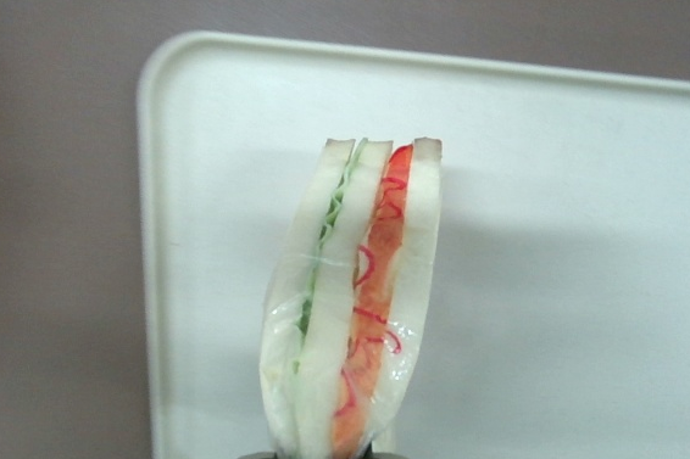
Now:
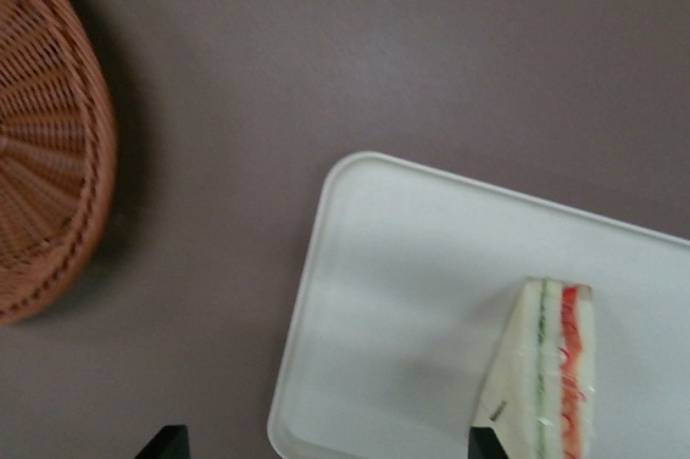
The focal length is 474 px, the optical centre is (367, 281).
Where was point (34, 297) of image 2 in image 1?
out of view
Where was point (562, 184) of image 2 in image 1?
[496, 30]
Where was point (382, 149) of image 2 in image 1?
[217, 28]
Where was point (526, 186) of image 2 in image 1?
[442, 45]
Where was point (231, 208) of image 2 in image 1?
[22, 166]
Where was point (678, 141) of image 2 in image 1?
out of view
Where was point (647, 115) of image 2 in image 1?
out of view
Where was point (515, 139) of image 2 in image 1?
out of view
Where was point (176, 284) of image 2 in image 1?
out of view
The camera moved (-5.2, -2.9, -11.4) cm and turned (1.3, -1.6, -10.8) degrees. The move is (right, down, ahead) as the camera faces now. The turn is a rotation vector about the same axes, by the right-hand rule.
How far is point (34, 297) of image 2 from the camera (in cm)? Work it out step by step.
In image 1: out of view, so can't triangulate
Depth ≈ 33.3 cm
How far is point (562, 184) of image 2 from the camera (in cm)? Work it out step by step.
In image 1: (496, 30)
Lens distortion: small
With the camera's turn undone = (496, 30) rotated by (-1.3, 1.6, 10.8) degrees = (553, 71)
Shift in y = 71 − 184 = -113 px
Pixels from centre = 71 − 281 = -210 px
Depth = (focal length × move down − pixels from centre × move ahead) / shift = (474 × (-2.9) − (-210) × (-11.4)) / (-113) = (-1374.6 − 2394) / (-113) = -3768.6 / (-113) = 33.4 cm
